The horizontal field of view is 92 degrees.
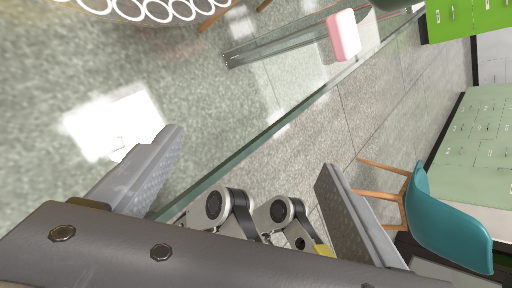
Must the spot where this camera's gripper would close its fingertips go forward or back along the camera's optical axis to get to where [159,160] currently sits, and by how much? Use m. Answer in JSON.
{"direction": "back", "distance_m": 0.045}

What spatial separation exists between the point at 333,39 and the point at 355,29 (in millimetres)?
40

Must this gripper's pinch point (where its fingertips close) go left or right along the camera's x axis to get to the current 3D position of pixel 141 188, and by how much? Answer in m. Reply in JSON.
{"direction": "left", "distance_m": 0.039}

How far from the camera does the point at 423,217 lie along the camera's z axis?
4.445 feet

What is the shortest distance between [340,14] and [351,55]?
0.058 metres

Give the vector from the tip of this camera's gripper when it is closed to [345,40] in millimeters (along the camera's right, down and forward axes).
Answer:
(128, -154, 197)

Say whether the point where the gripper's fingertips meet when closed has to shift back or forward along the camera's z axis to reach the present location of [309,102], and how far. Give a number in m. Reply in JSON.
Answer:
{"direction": "forward", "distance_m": 0.185}

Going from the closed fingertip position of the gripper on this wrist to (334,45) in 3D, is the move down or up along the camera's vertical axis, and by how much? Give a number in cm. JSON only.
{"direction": "up", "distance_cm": 15.2}

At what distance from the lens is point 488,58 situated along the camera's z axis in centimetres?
468.2

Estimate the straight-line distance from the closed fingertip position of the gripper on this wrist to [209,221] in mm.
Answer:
504

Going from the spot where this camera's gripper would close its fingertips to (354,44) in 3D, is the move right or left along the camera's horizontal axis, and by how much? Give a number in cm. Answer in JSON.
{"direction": "right", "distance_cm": 14.6}

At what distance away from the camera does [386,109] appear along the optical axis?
232.2 centimetres

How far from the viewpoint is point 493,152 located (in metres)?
2.772

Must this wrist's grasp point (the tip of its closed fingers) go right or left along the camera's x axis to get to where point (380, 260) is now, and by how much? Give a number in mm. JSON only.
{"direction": "right", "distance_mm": 47}

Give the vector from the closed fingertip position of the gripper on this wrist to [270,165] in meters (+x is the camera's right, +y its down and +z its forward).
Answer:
(0.081, 0.107, 1.194)

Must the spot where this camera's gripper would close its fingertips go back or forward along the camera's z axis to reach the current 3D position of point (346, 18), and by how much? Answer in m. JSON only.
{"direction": "forward", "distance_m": 0.195}

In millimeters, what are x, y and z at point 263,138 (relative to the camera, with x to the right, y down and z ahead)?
(9, -6, 284)

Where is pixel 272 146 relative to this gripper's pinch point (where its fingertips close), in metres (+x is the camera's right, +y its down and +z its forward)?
(0.092, 0.005, 1.200)

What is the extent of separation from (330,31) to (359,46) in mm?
56

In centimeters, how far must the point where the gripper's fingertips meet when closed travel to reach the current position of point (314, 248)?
59.6
